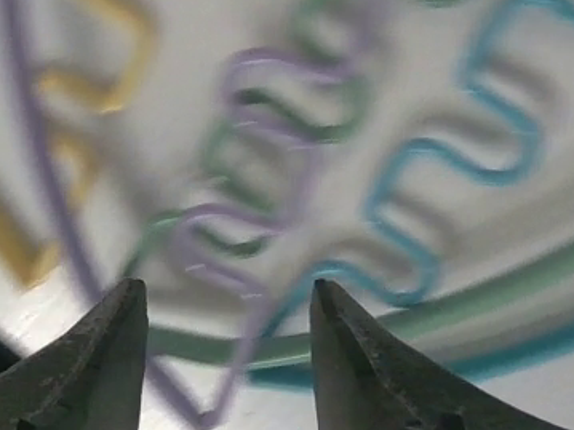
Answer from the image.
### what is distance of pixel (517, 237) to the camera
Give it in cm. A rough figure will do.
21

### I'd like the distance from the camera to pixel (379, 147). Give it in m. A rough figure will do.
0.21

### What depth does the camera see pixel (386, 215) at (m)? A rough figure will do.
0.21

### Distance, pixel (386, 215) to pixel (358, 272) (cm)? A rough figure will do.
2

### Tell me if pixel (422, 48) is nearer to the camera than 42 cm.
Yes.

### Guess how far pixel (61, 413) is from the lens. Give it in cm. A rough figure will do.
8

